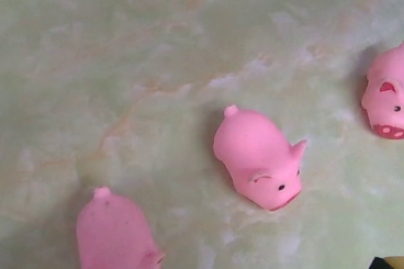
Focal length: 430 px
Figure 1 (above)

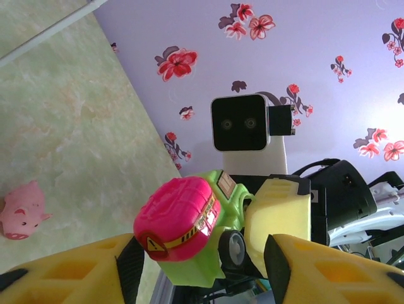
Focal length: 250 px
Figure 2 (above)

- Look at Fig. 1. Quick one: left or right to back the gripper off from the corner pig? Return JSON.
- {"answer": "left"}
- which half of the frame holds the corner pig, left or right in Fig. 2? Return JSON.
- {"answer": "left"}
